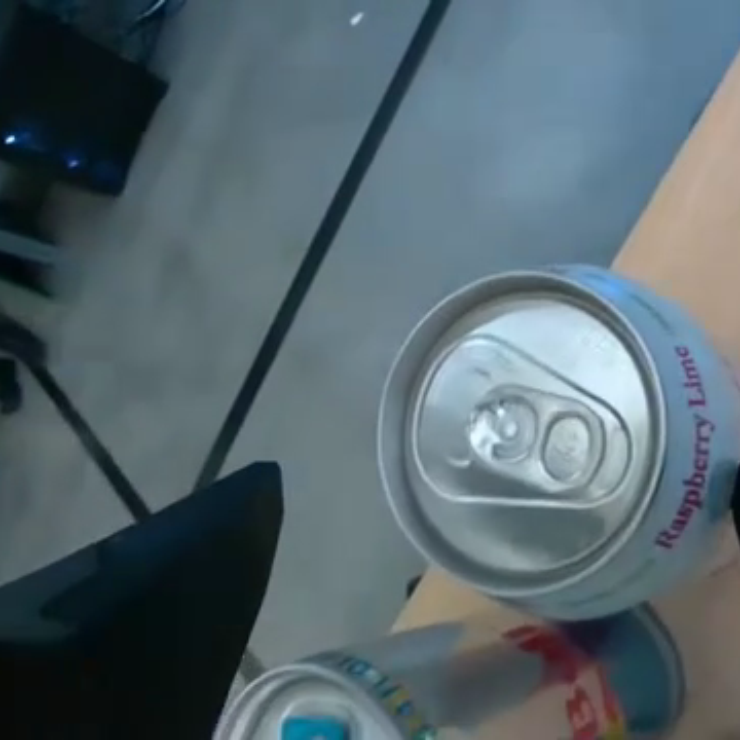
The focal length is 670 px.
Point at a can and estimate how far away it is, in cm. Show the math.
Pixel: (572, 418)
Edge pixels: (477, 587), (668, 301)
Apparent size = √((668 - 477)² + (587 - 301)²) = 344 px
Real size ≈ 6.0 cm
Depth = focal length × real size / apparent size = 670 × 6.0 / 344 = 11.7 cm
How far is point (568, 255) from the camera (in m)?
1.209
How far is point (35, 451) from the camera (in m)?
2.533
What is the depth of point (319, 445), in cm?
152.2
